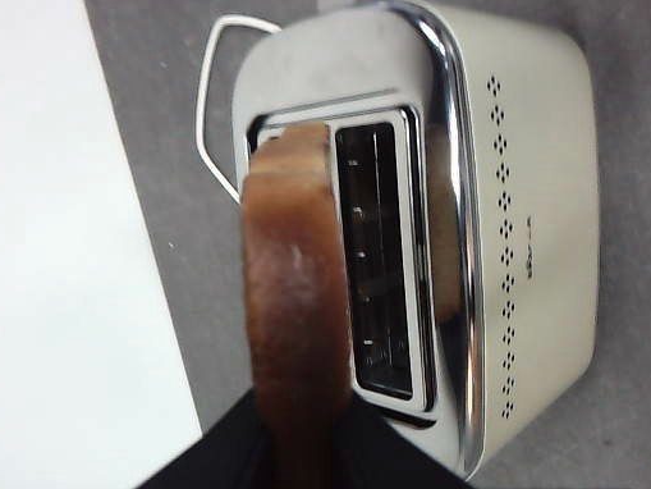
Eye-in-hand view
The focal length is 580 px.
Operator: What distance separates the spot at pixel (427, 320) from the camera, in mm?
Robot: 271 millimetres
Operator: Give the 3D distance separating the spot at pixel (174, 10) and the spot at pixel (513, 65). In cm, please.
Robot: 47.5 centimetres
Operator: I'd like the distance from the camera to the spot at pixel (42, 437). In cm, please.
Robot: 65.1 centimetres
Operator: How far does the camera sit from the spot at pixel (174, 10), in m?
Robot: 0.647 metres
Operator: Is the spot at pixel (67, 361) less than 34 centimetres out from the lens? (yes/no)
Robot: No
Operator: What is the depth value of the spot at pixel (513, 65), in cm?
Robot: 28.6 centimetres
